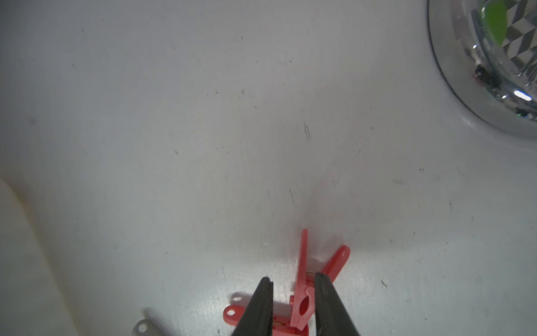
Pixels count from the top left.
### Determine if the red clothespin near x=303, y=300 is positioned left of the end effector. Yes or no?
No

